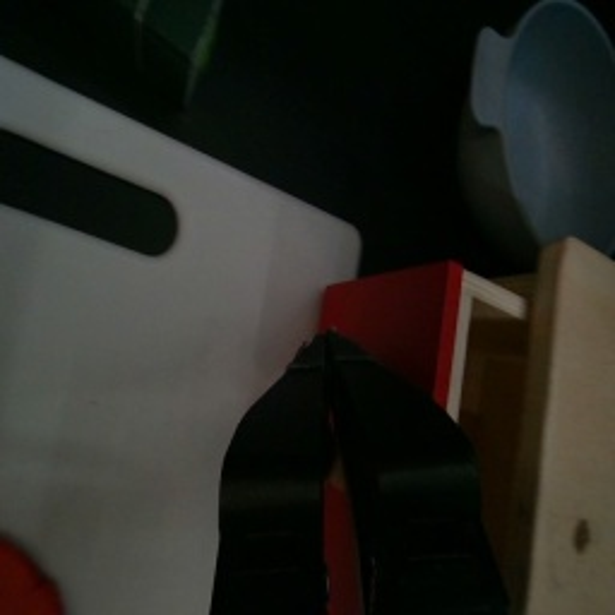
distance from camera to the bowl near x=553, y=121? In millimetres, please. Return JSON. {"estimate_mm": 263}
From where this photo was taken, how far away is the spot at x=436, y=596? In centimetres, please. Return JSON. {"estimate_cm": 6.3}
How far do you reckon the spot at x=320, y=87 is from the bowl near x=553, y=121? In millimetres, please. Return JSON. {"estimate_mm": 174}
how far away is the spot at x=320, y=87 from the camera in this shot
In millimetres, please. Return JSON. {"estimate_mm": 213}
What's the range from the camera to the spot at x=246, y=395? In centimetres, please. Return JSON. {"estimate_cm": 18.1}
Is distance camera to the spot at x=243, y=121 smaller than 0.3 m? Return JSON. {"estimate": true}
